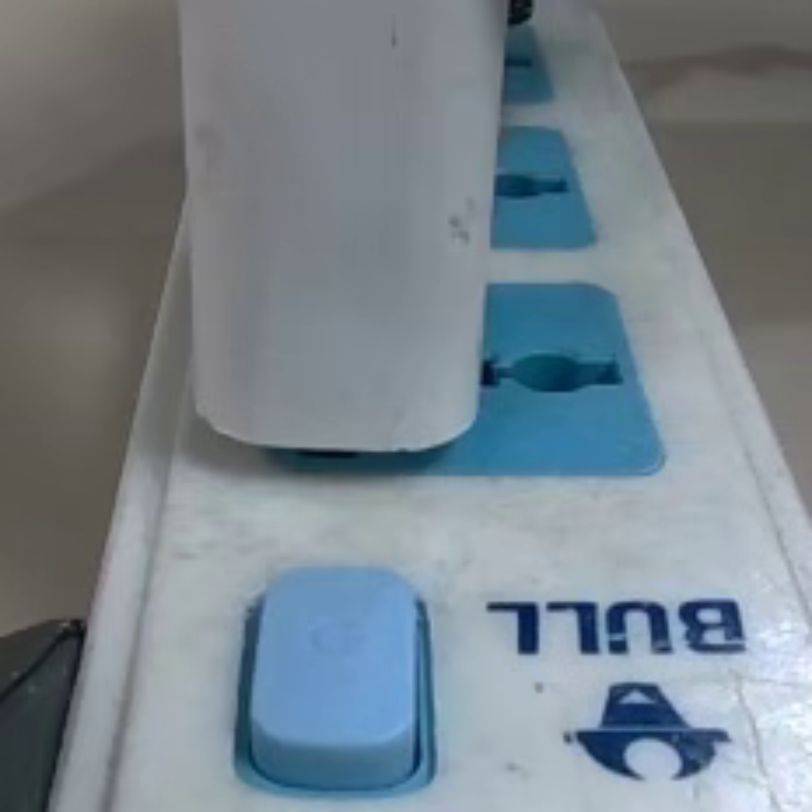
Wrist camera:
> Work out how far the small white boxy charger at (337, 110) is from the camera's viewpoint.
about 0.089 metres
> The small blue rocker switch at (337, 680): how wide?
about 0.013 metres
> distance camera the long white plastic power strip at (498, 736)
about 0.091 metres
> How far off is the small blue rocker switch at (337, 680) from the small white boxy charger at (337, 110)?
about 0.037 metres
